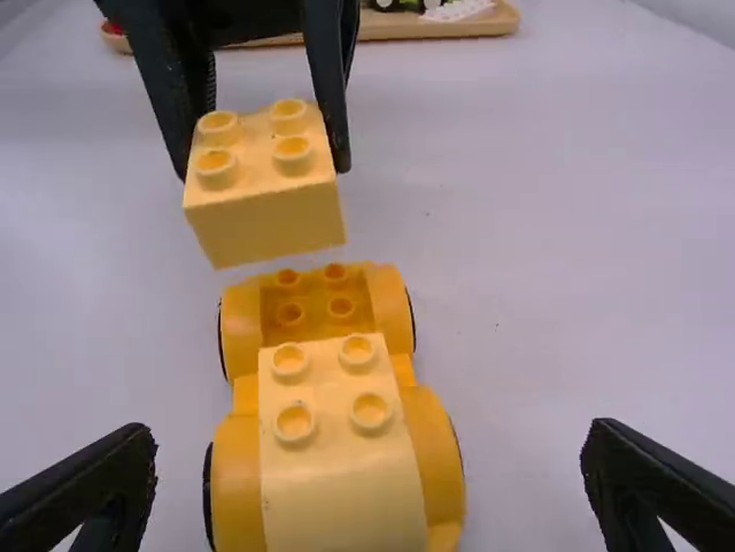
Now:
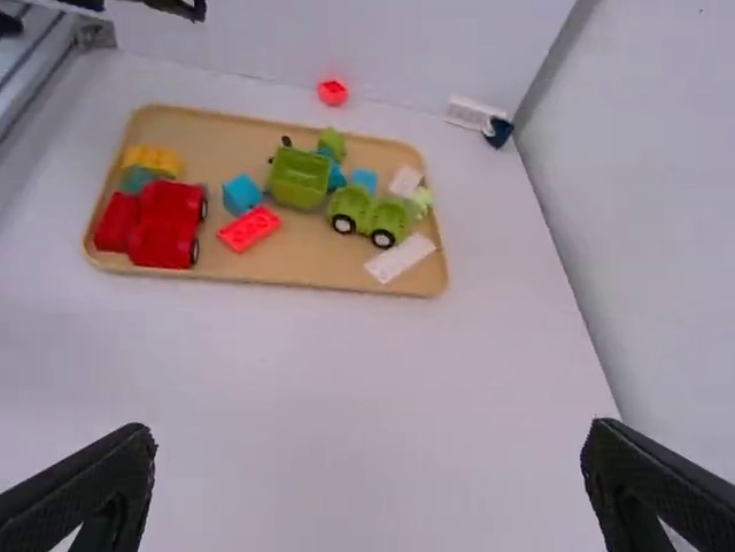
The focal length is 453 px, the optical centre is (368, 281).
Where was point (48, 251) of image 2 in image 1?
[69, 55]
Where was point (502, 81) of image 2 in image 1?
out of view
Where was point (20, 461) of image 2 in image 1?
[53, 168]
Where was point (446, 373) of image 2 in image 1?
[556, 68]
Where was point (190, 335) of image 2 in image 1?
[236, 78]
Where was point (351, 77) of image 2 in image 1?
out of view
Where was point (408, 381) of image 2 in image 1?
[512, 76]
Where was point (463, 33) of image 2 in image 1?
out of view
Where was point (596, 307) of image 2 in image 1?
[717, 14]
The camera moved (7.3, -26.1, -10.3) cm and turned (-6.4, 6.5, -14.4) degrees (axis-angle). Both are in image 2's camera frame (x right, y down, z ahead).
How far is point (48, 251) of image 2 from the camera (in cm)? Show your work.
Same point in image 1: (69, 55)
Lens distortion: small
Without the rotation = (69, 55) rotated by (6.4, -6.5, 14.4) degrees = (47, -123)
Parallax in y = -123 - 251 = -374 px
Pixels from centre = -123 - 281 = -404 px
Depth = (focal length * move down - pixels from centre * move ahead) / parallax = (453 * (-26.1) - (-404) * (-10.3)) / (-374) = (-11823.3 - 4161.2) / (-374) = -15984.5 / (-374) = 42.7 cm
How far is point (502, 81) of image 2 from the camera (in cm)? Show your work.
Same point in image 1: out of view, so can't triangulate
Depth by eye: about 71.7 cm
